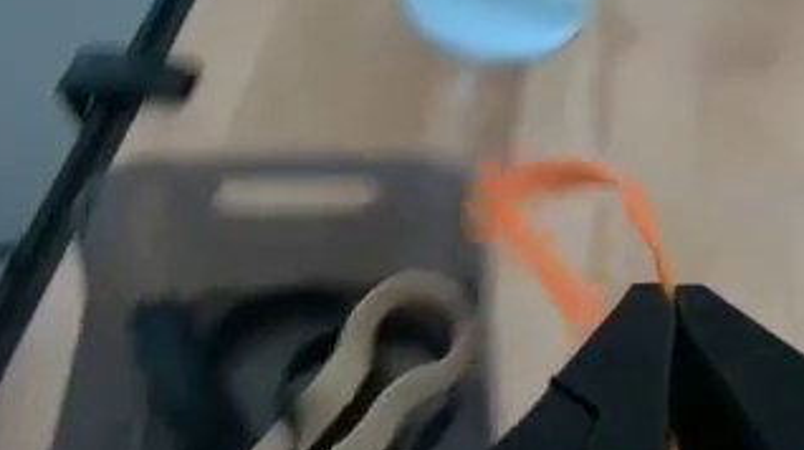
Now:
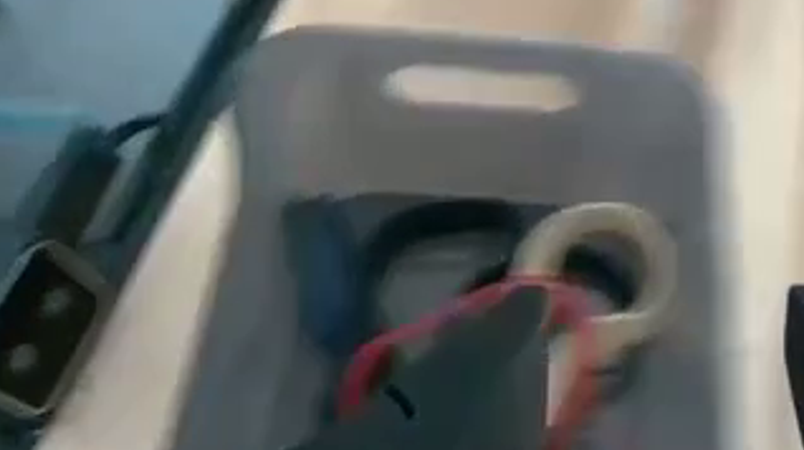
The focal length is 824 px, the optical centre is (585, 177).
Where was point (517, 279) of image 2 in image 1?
[345, 346]
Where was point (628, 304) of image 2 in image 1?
[436, 356]
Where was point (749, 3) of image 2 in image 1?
[544, 87]
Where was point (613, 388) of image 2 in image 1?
[435, 430]
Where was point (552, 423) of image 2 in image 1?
out of view
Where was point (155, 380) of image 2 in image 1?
out of view
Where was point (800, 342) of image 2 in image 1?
on the gripper
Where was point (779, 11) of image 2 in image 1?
[566, 99]
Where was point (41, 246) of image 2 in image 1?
out of view
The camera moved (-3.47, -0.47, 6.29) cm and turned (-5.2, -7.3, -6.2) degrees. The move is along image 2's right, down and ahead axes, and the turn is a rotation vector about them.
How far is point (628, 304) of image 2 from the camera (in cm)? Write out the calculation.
Match in image 1: (436, 356)
Lens distortion: small
Corrected for the turn = (436, 356) rotated by (5.2, 7.3, 6.2) degrees = (530, 266)
Disparity in x = 530 - 628 = -98 px
Pixels from centre = 530 - 585 = -55 px
Depth = (focal length * move right - pixels from centre * move ahead) / disparity = (824 * (-3.47) - (-55) * 6.29) / (-98) = (-2859.28 - (-345.95)) / (-98) = -2513.33 / (-98) = 25.6 cm
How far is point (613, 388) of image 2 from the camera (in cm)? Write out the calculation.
Match in image 1: (435, 430)
Lens distortion: small
Corrected for the turn = (435, 430) rotated by (5.2, 7.3, 6.2) degrees = (522, 336)
Disparity in x = 522 - 613 = -91 px
Pixels from centre = 522 - 585 = -63 px
Depth = (focal length * move right - pixels from centre * move ahead) / disparity = (824 * (-3.47) - (-63) * 6.29) / (-91) = (-2859.28 - (-396.27)) / (-91) = -2463.01 / (-91) = 27.1 cm
